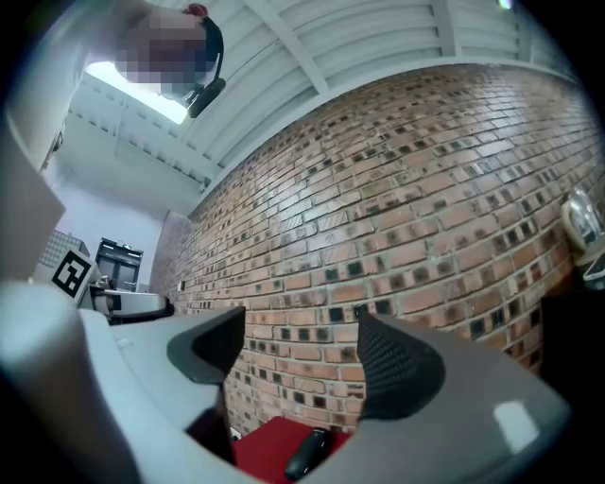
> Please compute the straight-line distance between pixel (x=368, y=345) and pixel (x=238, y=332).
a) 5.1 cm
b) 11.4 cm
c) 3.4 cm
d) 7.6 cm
d) 7.6 cm
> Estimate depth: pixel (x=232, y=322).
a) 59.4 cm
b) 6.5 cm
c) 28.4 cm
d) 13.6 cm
b) 6.5 cm
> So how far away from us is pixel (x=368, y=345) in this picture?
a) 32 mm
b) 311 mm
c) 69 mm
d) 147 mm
c) 69 mm
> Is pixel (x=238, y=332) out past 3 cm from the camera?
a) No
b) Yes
b) Yes
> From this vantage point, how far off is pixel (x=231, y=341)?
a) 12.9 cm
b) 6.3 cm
b) 6.3 cm
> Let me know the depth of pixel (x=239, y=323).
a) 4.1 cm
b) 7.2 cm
b) 7.2 cm
